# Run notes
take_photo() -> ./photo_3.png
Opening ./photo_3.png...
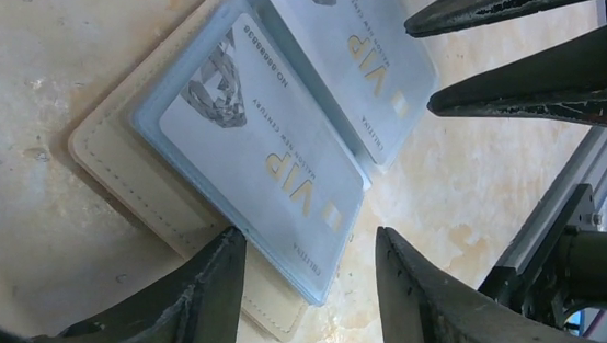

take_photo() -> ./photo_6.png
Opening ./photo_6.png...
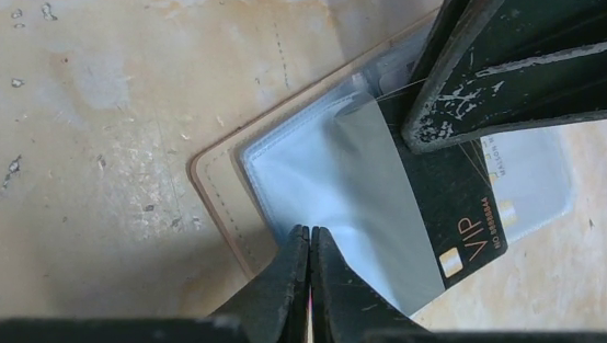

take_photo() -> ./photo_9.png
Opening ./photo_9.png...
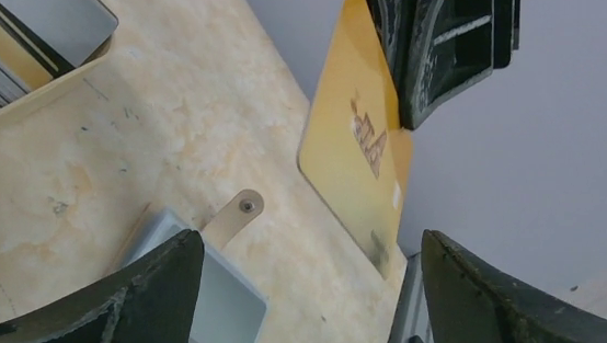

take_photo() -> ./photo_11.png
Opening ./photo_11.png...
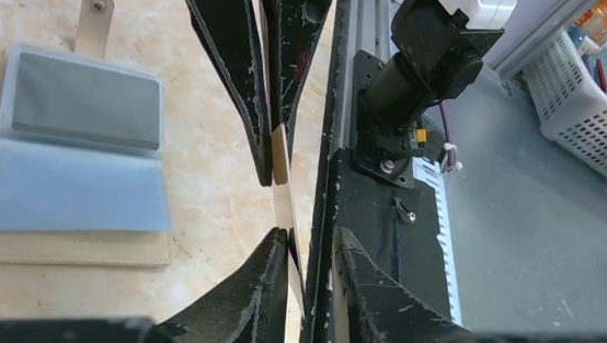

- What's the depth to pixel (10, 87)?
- 280 mm
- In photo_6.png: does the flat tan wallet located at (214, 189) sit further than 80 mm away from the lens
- yes
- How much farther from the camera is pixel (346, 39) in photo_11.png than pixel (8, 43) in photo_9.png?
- 350 mm
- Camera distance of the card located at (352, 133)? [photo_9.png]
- 130 mm
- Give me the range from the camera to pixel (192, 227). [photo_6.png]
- 136 mm
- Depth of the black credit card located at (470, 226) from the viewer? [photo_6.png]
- 185 mm
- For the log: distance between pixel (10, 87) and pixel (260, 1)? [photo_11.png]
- 204 mm
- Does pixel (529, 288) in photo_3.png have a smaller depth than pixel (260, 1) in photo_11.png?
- no
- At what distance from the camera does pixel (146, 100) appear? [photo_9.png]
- 358 mm
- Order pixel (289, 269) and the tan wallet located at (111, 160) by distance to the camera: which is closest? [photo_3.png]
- the tan wallet located at (111, 160)
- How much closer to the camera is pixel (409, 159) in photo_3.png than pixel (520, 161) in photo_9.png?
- 431 mm
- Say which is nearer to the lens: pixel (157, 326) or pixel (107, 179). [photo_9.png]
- pixel (157, 326)
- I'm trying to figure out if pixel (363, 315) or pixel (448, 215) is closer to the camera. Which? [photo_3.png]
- pixel (363, 315)
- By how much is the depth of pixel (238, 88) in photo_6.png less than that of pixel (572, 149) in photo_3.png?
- 294 mm
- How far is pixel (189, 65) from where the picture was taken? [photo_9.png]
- 436 mm
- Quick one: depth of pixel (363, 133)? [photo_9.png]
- 136 mm
